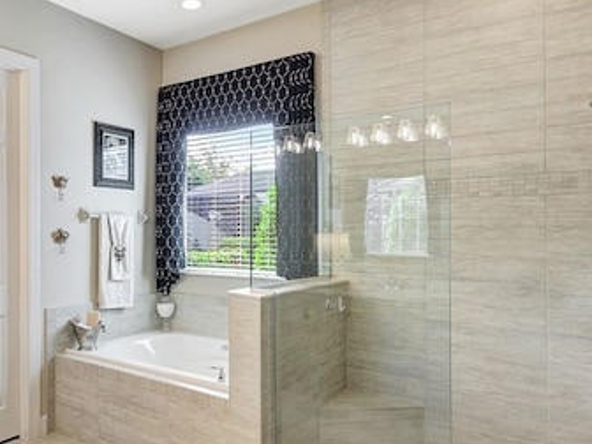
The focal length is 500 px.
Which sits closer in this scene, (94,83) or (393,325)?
(393,325)

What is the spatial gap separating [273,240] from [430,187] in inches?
33.5

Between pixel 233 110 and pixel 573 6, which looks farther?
pixel 233 110

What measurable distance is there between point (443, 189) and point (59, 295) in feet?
7.75

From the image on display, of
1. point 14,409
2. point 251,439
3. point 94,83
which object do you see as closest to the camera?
point 251,439

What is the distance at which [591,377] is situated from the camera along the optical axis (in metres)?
2.57

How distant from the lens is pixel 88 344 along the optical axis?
3069 mm

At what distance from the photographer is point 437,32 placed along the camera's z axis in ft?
9.73

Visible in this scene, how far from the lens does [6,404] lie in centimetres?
277

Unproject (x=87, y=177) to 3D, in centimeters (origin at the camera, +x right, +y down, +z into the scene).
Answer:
(-145, -31, 325)

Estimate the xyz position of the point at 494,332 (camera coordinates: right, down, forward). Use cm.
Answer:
(97, 57, 277)

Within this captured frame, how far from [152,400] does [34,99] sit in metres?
1.96

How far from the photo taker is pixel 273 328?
247 centimetres

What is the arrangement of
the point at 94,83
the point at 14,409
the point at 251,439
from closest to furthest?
the point at 251,439 < the point at 14,409 < the point at 94,83

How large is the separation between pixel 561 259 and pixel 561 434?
823 millimetres

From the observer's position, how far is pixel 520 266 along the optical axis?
2717mm

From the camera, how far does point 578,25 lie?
8.75 ft

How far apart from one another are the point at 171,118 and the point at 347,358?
7.22 feet

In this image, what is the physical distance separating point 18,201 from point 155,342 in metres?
1.40

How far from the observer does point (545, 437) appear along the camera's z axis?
263 centimetres

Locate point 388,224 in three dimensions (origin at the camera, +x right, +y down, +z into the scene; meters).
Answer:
(0.45, 0.02, 2.71)

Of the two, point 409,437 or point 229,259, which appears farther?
point 229,259

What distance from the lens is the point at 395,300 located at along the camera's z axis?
2.73 m
